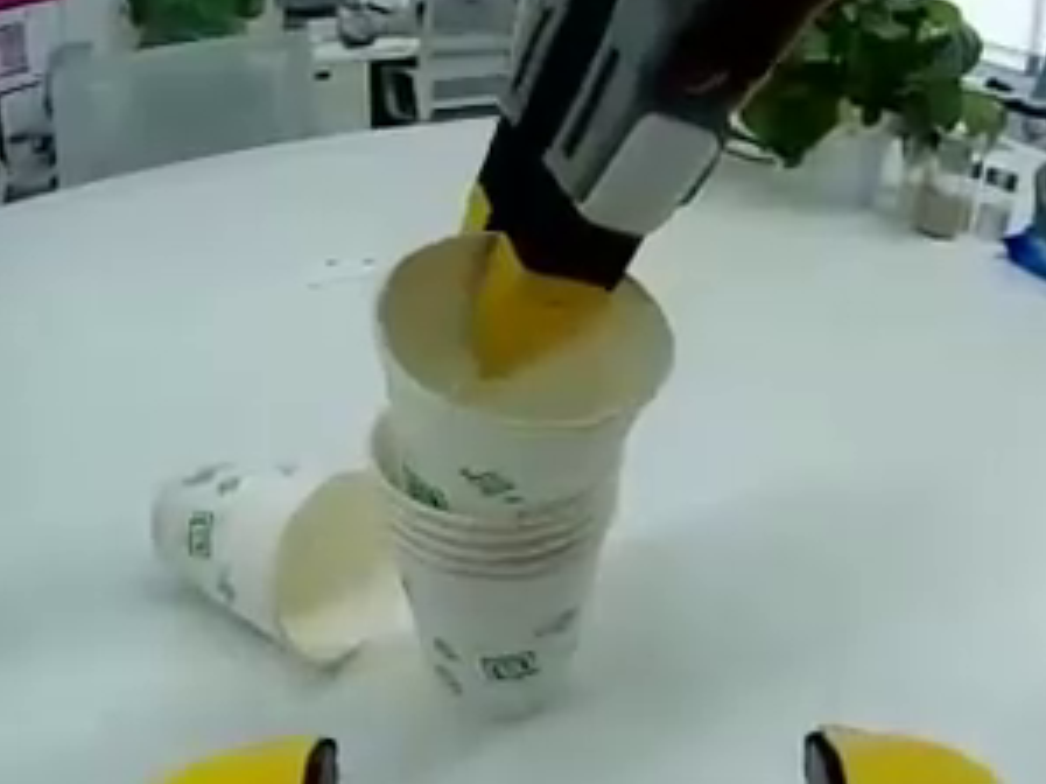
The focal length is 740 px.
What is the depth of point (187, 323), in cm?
50.6
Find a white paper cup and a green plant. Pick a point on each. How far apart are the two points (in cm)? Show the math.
White paper cup: pixel (516, 442), depth ≈ 17.2 cm
Green plant: pixel (886, 57), depth ≈ 71.5 cm
Difference across the image ≈ 53.9 cm
Depth difference = 71.5 − 17.2 = 54.3 cm
Straight-line distance = √(difference across the image² + depth difference²) = √(53.9² + 54.3²) = 76.5 cm
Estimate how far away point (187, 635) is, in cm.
26.6
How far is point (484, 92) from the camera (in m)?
2.94
